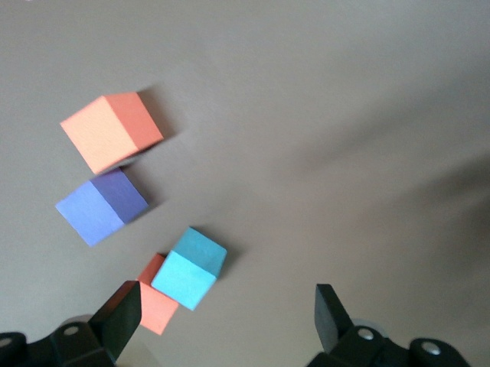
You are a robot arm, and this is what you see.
Operator: What's the z-distance of the light blue block from the camera? In cm, please. A rough figure will do. Reply in plain English.
Robot: That's 34 cm.
Operator: The light blue block width? In cm, please. A rough figure will do. Reply in plain English.
Robot: About 6 cm, judging by the image.
